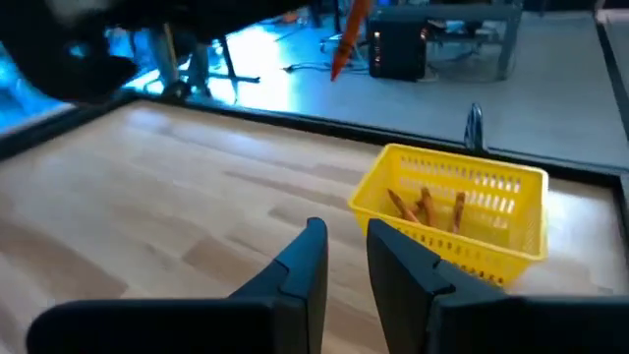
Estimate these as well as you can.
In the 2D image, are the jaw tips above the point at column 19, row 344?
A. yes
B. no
A.
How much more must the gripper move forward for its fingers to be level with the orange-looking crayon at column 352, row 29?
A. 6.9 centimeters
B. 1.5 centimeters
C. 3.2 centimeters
A.
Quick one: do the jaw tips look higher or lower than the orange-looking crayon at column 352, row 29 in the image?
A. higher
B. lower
B.
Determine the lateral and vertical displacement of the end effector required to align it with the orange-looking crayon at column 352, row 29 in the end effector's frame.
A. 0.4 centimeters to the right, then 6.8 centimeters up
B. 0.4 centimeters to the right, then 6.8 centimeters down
A.
